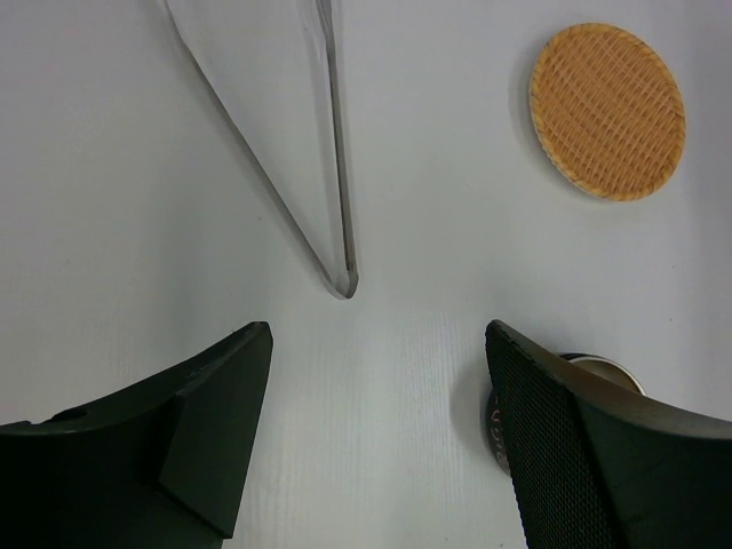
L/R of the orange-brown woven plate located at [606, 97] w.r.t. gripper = right
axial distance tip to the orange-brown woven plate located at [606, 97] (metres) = 0.340
